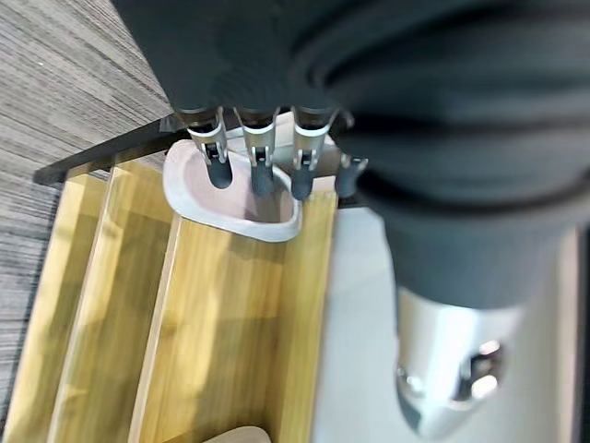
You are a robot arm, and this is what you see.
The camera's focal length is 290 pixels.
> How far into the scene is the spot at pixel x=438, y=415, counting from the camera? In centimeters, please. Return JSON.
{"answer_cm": 10.3}
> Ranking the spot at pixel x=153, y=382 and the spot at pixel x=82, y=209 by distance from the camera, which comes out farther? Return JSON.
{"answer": "spot at pixel x=82, y=209"}
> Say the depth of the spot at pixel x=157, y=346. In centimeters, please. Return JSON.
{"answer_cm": 26.9}
